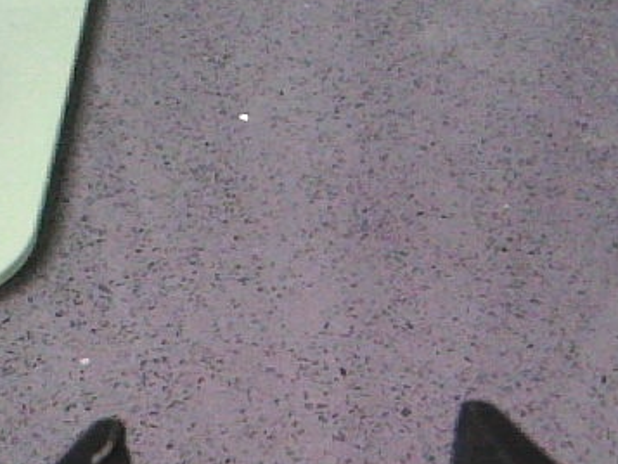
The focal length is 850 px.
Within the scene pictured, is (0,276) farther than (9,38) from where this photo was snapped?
No

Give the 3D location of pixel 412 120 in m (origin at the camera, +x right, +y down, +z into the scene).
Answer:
(0.048, -0.052, 0.400)

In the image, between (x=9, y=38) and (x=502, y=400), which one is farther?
(x=9, y=38)

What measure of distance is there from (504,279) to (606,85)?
0.449 ft

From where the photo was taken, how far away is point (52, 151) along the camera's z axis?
1.196 ft

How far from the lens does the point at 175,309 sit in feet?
1.071

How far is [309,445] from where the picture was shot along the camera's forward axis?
29.1cm

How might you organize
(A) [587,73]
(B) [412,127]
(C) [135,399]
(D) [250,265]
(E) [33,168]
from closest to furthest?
(C) [135,399], (D) [250,265], (E) [33,168], (B) [412,127], (A) [587,73]

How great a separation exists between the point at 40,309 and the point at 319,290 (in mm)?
108

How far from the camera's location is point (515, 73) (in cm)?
42.4

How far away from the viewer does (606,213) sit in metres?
0.364

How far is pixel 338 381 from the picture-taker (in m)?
0.307

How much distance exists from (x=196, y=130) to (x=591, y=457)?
21.7 cm

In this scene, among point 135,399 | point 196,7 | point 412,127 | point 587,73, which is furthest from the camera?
point 196,7

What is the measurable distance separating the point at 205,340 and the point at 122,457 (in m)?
0.218

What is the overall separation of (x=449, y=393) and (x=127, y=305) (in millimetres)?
126

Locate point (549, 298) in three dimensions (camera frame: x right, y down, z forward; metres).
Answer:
(0.093, 0.026, 0.334)

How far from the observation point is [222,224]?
0.355 metres

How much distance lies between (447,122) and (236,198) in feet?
0.356

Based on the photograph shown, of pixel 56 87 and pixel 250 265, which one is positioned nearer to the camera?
pixel 250 265

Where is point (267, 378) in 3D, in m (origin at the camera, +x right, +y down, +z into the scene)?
(-0.015, 0.053, 0.308)

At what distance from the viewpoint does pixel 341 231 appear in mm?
355

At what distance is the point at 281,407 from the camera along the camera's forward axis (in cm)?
30.0
